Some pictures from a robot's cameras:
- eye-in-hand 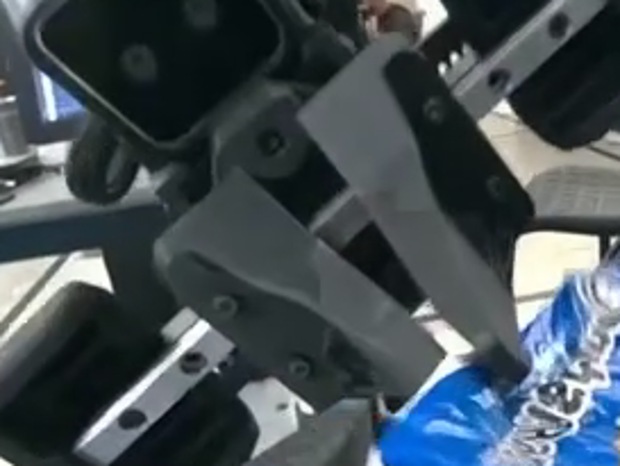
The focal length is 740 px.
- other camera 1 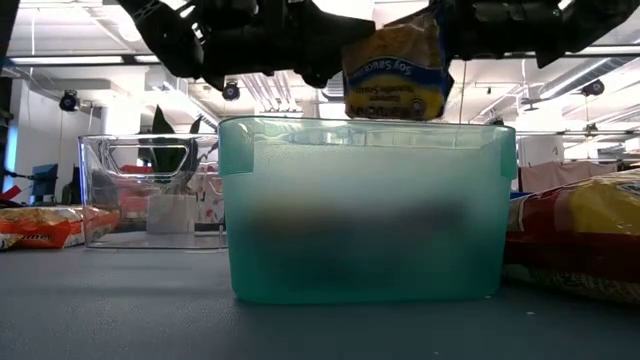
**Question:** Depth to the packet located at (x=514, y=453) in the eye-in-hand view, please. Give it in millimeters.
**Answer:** 92 mm from the camera.

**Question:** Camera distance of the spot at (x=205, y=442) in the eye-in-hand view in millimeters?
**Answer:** Around 195 mm.

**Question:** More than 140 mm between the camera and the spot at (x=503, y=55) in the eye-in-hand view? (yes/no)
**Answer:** yes

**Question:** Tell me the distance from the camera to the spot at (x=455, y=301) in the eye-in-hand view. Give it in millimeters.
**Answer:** The spot at (x=455, y=301) in the eye-in-hand view sits about 120 mm away.

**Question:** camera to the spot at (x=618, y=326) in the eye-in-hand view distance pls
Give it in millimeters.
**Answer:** The camera is 113 mm from the spot at (x=618, y=326) in the eye-in-hand view.

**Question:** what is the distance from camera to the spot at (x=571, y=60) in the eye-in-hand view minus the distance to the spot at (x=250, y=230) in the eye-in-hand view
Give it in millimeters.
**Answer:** 28 mm, approximately.

